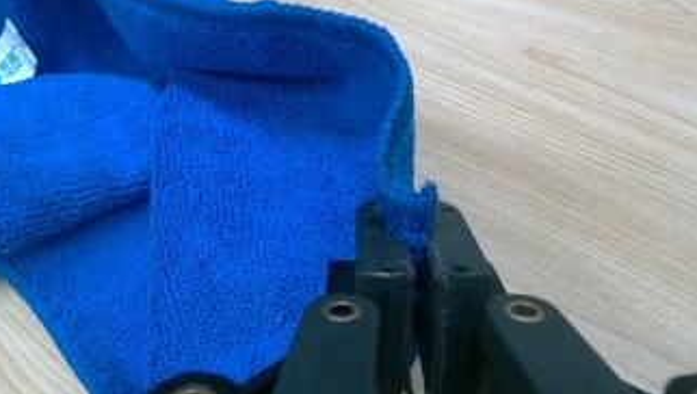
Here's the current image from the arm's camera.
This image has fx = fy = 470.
Measured from the camera, the farther of the blue microfibre cloth seen at (174,187) and point (650,66) is point (650,66).
The distance between the camera and point (314,133) comes out to 14.4 cm.
Depth-wise, of point (304,200) and point (7,9), the nearer is point (304,200).
Out of point (676,27) and point (87,265), the one further from the camera is point (676,27).
The z-distance from the camera to point (563,24) is 20.5 cm.
As the crow flies, point (650,66) to point (304,200) is 15.2 cm.
